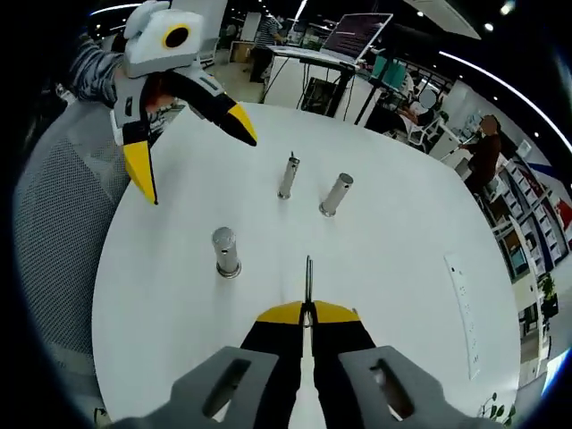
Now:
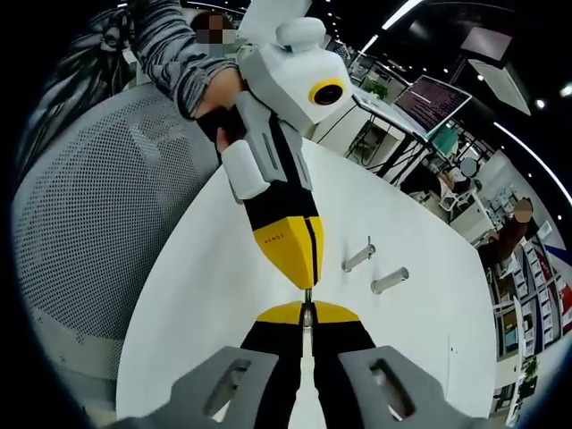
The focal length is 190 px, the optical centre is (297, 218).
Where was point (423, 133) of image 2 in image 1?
[351, 61]
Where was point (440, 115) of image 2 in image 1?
[364, 40]
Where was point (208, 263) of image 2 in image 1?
[142, 228]
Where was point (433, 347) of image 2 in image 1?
[430, 269]
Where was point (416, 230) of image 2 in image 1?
[371, 152]
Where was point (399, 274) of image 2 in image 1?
[341, 182]
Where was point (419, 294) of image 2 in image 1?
[391, 212]
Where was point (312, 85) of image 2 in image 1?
[158, 38]
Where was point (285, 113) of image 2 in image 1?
[151, 67]
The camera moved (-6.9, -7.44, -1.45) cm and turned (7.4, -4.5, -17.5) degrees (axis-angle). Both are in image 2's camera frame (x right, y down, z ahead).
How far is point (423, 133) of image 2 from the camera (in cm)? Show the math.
In image 1: (351, 61)
Lens distortion: too large to triangulate
Estimated depth ≈ 45.0 cm
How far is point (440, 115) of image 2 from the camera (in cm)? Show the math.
In image 1: (364, 40)
Lens distortion: too large to triangulate
Estimated depth ≈ 39.8 cm
